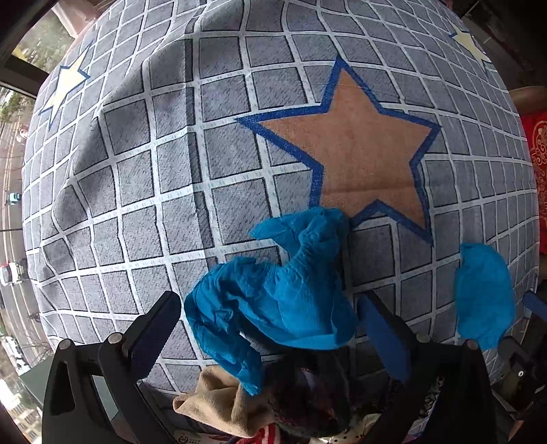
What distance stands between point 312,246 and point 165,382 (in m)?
0.181

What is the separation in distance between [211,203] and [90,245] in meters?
0.121

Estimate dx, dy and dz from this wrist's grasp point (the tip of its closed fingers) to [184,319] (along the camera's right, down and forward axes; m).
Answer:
(-0.060, 0.028, 0.003)

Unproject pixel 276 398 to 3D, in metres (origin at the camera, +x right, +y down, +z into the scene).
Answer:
(0.004, 0.092, 0.090)

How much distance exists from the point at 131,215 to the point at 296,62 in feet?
0.547

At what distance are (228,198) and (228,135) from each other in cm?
4.2

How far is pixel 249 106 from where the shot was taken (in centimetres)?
12.1

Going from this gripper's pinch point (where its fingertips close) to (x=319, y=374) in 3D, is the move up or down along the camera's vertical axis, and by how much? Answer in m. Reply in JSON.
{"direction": "down", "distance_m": 0.047}

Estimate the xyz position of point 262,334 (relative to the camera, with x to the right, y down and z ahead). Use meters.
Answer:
(-0.004, 0.069, 0.132)

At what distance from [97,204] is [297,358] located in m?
0.190

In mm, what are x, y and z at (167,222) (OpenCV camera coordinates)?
(-67, -7, 128)

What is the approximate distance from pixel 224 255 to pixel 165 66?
143 millimetres

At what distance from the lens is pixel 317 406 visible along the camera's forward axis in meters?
0.080

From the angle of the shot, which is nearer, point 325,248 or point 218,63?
point 325,248

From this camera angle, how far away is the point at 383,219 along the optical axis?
0.124 meters

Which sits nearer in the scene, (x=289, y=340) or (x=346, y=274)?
(x=289, y=340)

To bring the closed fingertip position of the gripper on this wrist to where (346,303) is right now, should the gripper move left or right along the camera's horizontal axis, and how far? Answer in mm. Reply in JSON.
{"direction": "right", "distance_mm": 38}

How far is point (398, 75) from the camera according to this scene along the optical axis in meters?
0.113

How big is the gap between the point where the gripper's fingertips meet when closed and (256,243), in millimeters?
30

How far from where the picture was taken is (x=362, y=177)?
0.122m

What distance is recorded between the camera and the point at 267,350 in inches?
5.25

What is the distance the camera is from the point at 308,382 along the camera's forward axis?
0.096 metres

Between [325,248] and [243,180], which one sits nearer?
[325,248]

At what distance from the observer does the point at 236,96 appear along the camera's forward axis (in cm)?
12.1

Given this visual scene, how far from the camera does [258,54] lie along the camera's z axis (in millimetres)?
117
